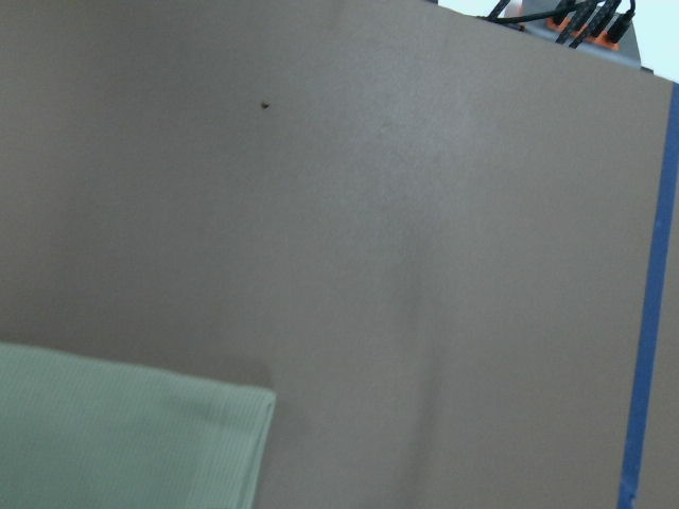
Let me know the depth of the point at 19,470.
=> 20.4 cm
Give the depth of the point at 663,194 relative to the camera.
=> 27.0 cm
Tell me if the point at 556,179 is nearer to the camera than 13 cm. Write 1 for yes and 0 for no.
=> 0
